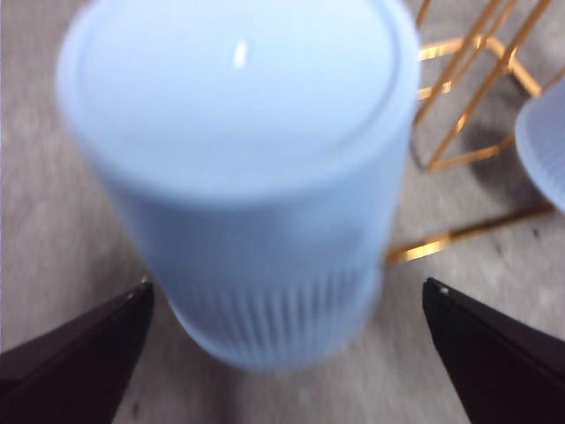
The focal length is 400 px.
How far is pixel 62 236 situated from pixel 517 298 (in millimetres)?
240

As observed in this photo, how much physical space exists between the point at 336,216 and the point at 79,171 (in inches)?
7.74

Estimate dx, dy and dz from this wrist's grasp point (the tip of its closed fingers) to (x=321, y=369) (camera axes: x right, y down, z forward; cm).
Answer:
(1.6, 4.7, 5.7)

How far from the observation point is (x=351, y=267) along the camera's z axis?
10.7 centimetres

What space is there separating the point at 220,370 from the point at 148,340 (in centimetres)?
3.7

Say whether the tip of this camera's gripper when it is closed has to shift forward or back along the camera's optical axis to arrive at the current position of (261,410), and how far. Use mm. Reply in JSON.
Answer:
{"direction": "forward", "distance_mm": 49}

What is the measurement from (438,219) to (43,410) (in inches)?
7.92

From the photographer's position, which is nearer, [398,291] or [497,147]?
[398,291]

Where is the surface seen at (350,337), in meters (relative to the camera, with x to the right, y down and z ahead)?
(0.030, 0.061, 0.196)

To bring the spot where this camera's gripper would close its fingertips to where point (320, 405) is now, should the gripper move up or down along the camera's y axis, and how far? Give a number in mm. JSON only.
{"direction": "down", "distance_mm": 61}

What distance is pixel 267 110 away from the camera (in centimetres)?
6.9

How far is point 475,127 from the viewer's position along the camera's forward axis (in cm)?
25.6

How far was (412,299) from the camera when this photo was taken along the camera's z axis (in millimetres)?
206

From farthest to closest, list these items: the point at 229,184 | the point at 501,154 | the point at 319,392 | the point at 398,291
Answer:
the point at 501,154 → the point at 398,291 → the point at 319,392 → the point at 229,184

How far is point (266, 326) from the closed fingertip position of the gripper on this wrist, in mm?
21

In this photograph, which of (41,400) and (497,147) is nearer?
(41,400)

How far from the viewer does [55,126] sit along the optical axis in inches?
9.42

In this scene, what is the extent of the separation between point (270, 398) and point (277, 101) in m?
0.155

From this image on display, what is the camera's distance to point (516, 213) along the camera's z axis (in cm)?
23.0

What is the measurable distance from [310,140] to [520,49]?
290mm

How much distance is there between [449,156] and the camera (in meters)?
0.246

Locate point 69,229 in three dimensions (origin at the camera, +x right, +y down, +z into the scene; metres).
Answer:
(-0.116, 0.009, 0.213)

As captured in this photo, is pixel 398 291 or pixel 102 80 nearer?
pixel 102 80

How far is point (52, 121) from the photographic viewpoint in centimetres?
24.1

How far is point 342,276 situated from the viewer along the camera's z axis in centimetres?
10.5

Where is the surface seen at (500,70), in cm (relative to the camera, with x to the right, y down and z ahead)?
(14.2, -9.6, 27.1)

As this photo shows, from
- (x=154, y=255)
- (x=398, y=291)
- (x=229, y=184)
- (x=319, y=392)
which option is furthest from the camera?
(x=398, y=291)
